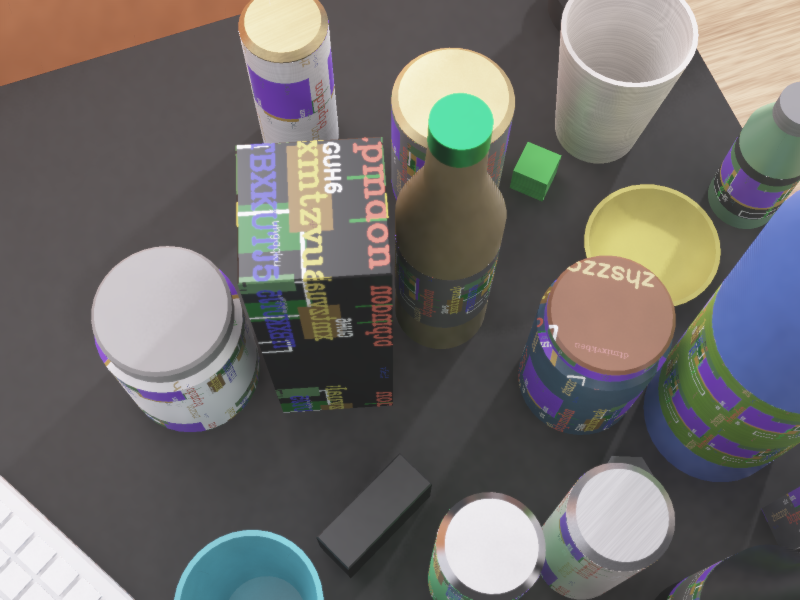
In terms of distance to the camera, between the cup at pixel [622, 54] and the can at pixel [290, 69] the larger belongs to the cup.
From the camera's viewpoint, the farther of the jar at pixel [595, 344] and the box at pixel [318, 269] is the jar.
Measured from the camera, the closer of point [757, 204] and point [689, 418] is point [689, 418].
